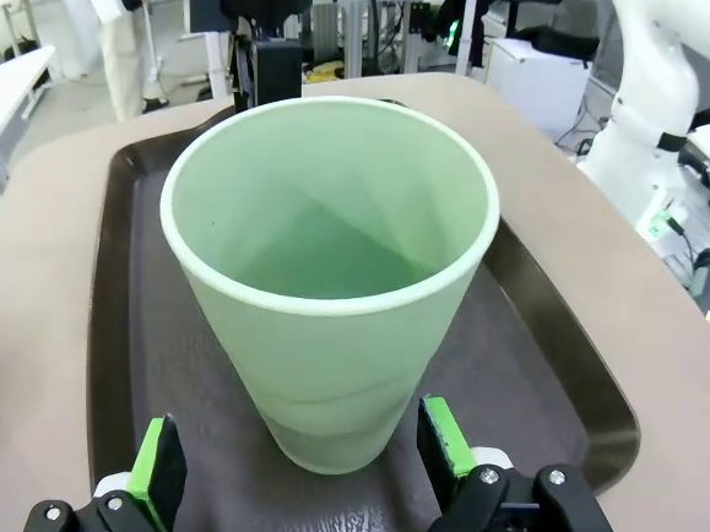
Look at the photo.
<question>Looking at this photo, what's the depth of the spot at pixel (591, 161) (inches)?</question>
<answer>22.5 inches</answer>
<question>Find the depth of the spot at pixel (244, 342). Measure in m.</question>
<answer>0.106 metres</answer>
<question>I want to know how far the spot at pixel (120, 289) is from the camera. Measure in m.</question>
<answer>0.277 metres</answer>
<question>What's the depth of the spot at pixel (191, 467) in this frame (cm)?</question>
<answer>20.9 centimetres</answer>
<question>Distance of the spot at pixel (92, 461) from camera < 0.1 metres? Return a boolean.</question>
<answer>False</answer>
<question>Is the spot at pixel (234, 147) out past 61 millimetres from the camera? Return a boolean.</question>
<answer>True</answer>
